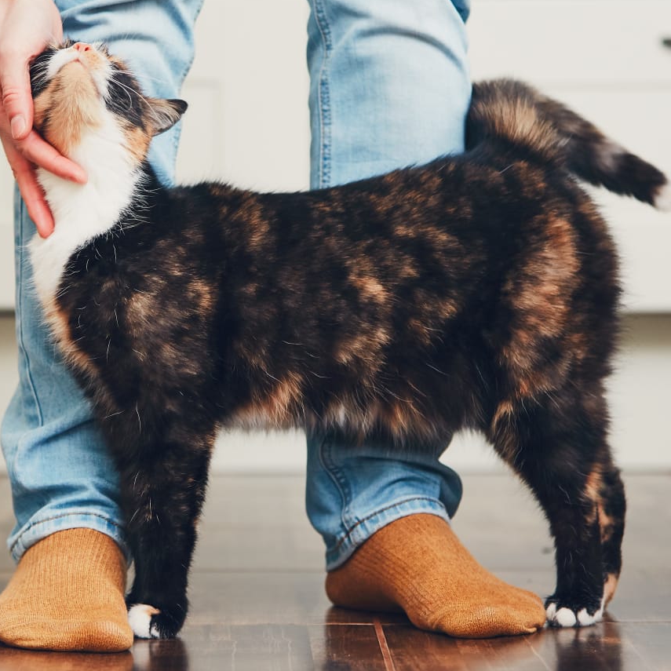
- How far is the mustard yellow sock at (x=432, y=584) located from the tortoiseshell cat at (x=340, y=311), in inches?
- 7.8 in
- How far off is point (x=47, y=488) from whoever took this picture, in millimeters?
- 1264 mm
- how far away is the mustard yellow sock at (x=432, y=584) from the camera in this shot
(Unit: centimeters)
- 121.2 cm
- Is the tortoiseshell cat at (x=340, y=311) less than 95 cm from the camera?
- nope
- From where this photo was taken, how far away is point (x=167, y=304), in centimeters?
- 119.5 cm
